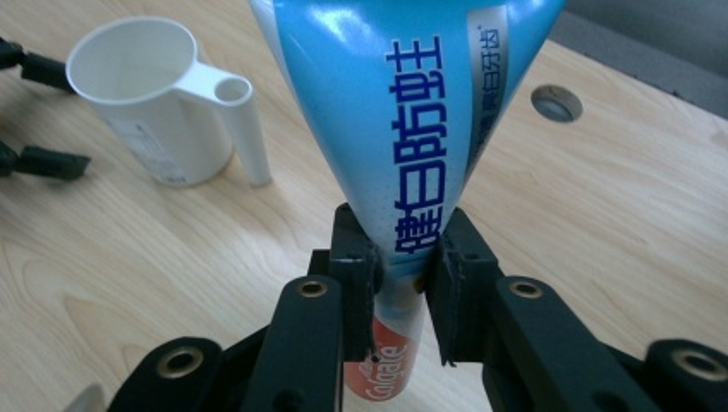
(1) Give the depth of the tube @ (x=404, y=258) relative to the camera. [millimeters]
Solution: 86 mm
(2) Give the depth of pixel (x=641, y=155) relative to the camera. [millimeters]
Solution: 331 mm
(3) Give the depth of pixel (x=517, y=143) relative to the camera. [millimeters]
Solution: 330 mm
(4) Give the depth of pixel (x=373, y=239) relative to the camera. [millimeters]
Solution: 84 mm
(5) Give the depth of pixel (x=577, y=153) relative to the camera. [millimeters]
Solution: 329 mm
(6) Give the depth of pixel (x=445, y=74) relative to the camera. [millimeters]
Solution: 63 mm
